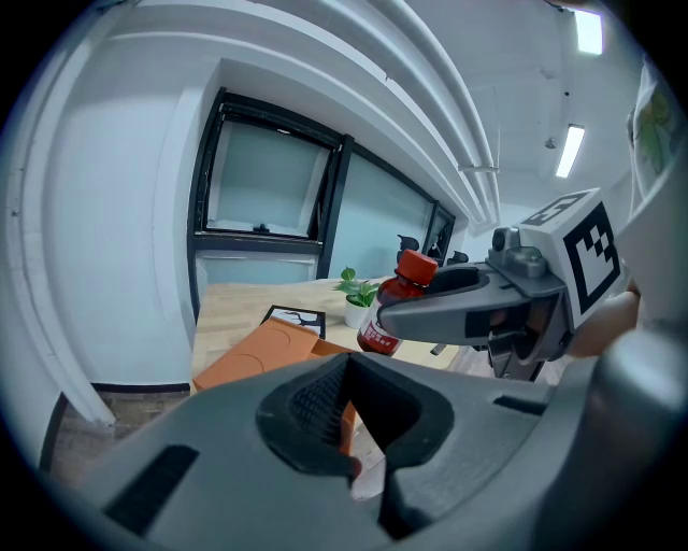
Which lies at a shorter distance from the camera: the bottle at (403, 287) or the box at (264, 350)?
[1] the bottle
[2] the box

[1]

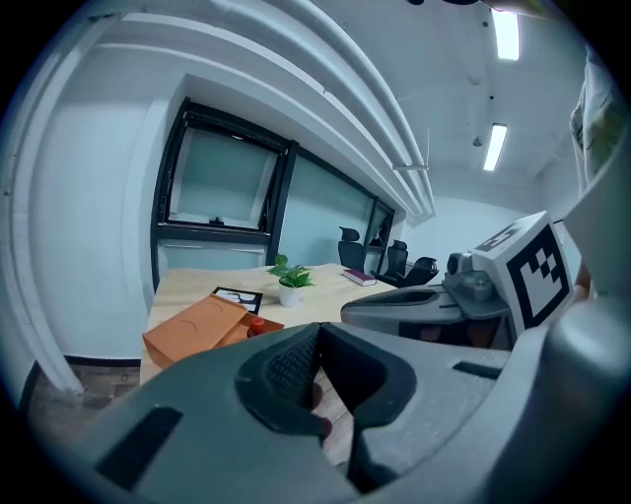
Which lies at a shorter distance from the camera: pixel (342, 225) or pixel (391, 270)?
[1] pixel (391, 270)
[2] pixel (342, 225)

[2]

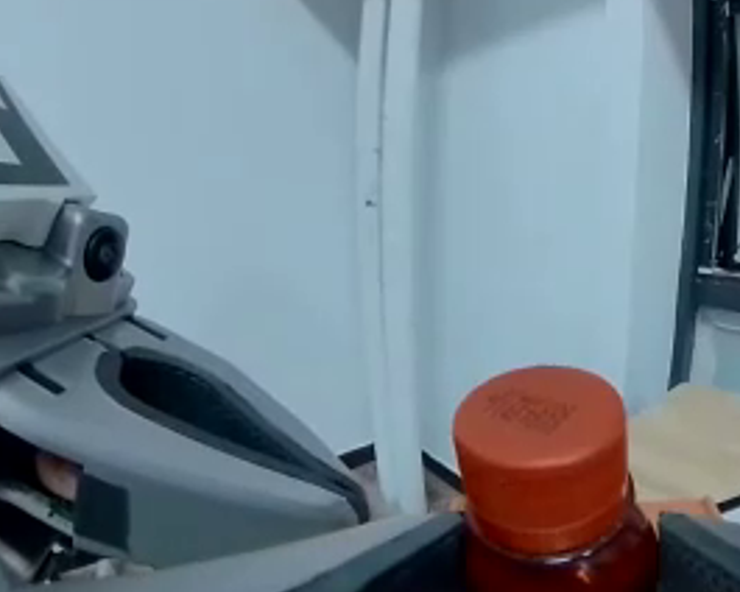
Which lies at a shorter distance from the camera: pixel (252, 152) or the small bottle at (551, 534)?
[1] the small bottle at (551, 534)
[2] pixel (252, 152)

[1]

